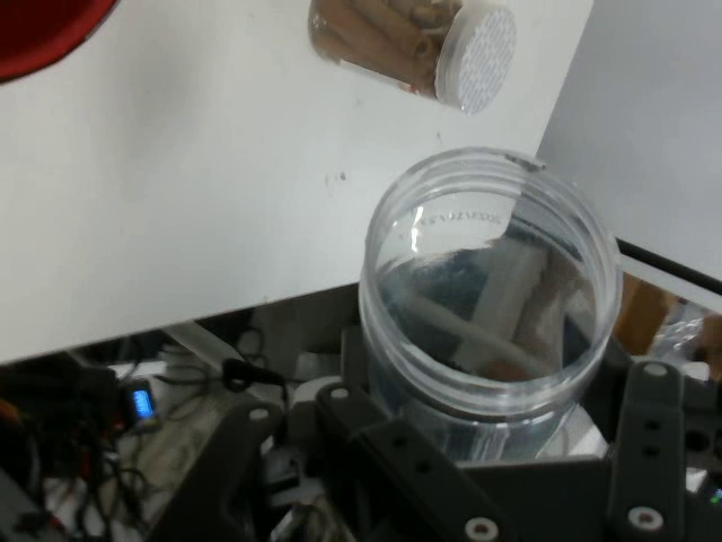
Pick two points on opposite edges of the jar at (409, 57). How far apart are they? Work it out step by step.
Physical span ≈ 12.5 cm
Edges: (324, 57), (512, 57)
Apparent span = 512 − 324 = 188 px
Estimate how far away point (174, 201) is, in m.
0.426
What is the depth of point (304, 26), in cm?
45.1
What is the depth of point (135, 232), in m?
0.412
